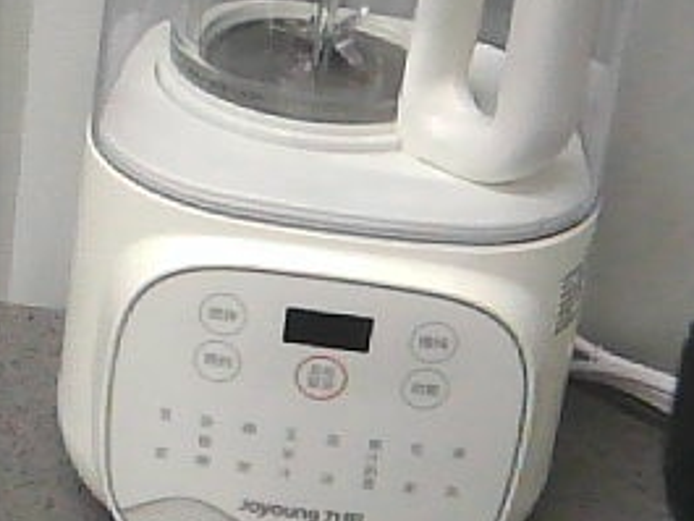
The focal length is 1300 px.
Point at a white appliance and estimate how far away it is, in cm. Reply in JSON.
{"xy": [268, 362], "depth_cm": 44.9}
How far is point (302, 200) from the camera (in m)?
0.444
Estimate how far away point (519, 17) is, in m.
0.443
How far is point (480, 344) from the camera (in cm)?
44.5
